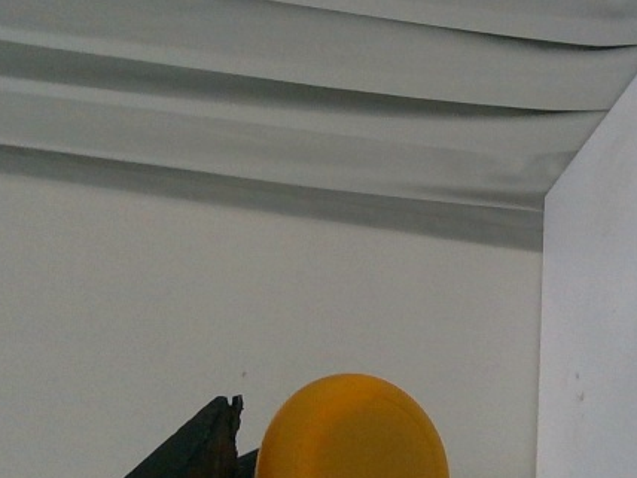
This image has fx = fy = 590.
**Question:** Tell me how far the end effector's fingertips are from the yellow cap. Report lengths in mm. Just the number.
**Answer:** 20

